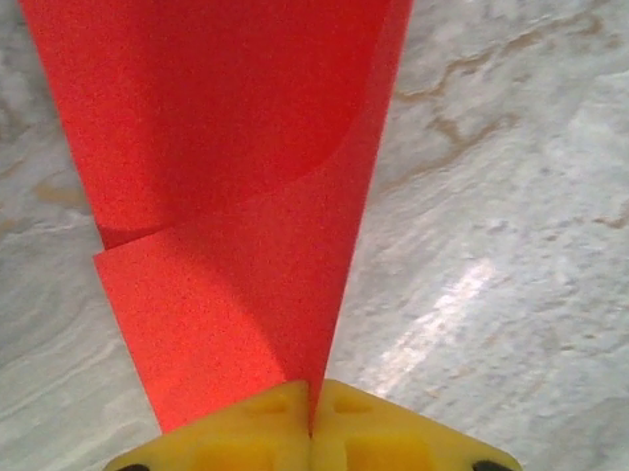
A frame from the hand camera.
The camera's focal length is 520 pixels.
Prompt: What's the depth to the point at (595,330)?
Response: 13.0 cm

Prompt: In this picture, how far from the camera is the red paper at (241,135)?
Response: 10.5 cm

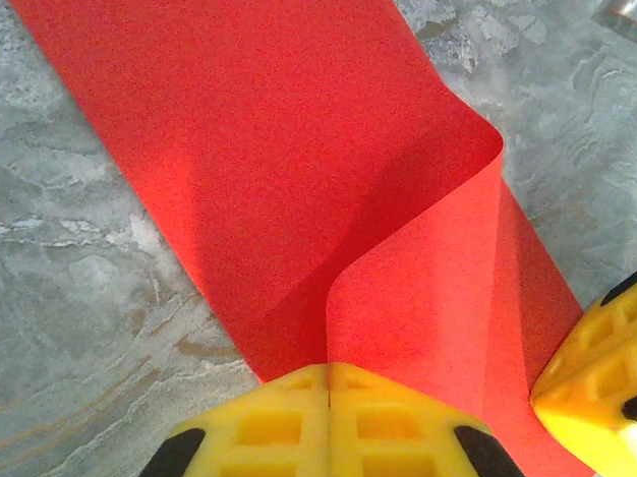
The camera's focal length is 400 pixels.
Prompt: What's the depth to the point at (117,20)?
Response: 9.5 cm

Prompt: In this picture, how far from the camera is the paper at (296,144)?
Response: 10.4 cm

